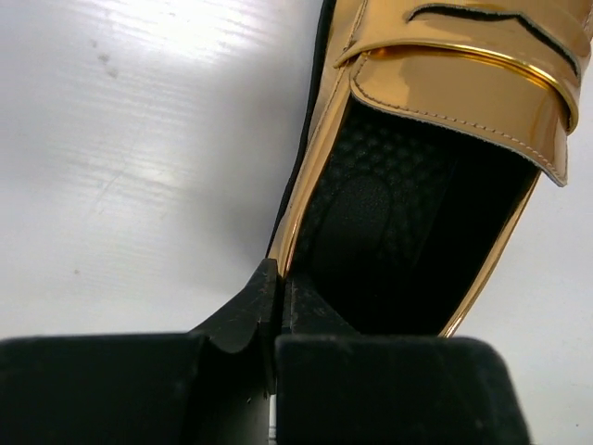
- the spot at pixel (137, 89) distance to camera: 6.6 inches
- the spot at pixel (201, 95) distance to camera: 6.9 inches
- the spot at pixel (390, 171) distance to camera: 7.0 inches
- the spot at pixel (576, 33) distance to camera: 4.6 inches
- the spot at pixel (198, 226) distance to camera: 7.9 inches
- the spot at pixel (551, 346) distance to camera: 11.3 inches
